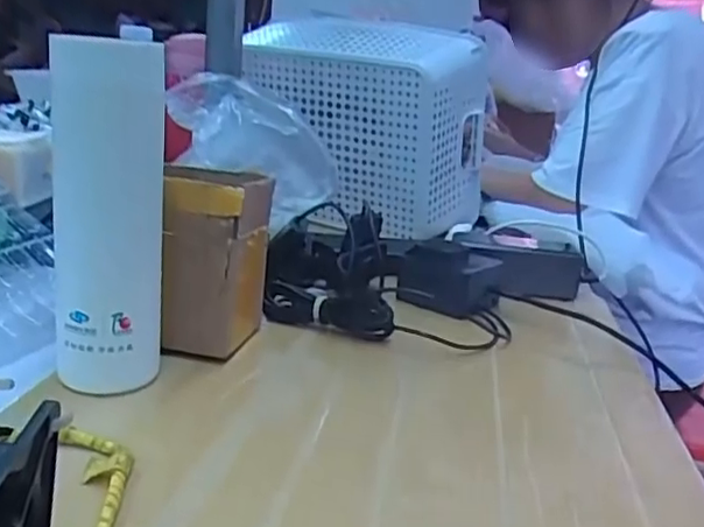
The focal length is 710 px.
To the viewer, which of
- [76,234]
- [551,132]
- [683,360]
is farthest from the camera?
[551,132]

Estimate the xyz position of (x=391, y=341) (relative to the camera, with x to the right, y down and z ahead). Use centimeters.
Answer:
(3.1, 6.2, 56.6)

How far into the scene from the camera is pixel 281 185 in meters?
0.670

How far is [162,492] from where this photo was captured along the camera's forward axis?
365mm

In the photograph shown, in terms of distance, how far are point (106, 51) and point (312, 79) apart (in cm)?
47.1

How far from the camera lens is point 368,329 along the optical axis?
0.575 meters

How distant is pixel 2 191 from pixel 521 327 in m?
0.465

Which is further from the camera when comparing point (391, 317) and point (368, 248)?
point (368, 248)

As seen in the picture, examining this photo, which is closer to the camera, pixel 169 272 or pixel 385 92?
pixel 169 272

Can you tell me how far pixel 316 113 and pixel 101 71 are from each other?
486 mm

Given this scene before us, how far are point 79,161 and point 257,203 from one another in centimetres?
12.2

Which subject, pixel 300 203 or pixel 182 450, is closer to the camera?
pixel 182 450

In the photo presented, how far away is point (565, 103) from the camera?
8.565 feet

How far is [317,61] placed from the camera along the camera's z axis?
2.693ft

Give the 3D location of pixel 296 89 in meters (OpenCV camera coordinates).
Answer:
(-0.067, -0.210, 0.858)

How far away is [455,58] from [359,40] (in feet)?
0.379

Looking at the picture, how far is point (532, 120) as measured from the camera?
239.6 cm

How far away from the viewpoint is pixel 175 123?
665 millimetres

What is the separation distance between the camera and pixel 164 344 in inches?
19.77

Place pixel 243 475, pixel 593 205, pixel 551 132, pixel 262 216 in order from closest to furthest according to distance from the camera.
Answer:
pixel 243 475, pixel 262 216, pixel 593 205, pixel 551 132

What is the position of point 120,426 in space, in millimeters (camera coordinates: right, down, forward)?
(-131, 92, 402)

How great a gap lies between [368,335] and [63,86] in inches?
11.62

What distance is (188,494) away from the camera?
1.206 ft
